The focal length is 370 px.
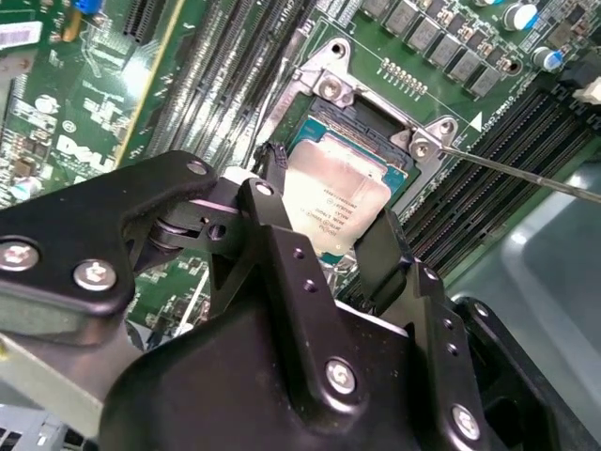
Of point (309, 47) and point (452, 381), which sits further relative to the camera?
point (309, 47)

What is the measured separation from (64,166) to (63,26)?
6.8 centimetres

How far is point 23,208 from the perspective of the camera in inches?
2.66

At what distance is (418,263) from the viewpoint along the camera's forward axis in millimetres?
127

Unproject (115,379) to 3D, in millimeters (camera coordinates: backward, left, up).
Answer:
(-60, 30, -25)

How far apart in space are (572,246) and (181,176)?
0.16 metres

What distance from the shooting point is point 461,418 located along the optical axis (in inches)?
2.71

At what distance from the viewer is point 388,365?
3.23 inches

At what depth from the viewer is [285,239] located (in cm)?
9.1

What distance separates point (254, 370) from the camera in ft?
0.21

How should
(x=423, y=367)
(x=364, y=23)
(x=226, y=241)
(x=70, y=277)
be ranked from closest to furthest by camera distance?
(x=70, y=277)
(x=423, y=367)
(x=226, y=241)
(x=364, y=23)

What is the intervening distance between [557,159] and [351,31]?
0.11 meters

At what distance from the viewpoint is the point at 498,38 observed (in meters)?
0.14

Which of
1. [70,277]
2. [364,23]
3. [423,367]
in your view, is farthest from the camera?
[364,23]

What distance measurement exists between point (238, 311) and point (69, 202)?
41 mm

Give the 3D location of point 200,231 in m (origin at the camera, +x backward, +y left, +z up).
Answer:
(-0.107, 0.028, -0.003)

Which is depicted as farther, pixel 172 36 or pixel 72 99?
pixel 72 99

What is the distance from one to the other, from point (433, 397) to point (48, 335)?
0.07 meters

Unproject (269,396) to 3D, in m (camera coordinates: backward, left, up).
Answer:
(-0.061, 0.005, -0.029)

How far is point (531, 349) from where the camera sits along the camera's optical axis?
0.486ft

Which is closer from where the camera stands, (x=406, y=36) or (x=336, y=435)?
(x=336, y=435)

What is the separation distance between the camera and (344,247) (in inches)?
6.44

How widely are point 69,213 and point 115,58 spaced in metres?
0.10
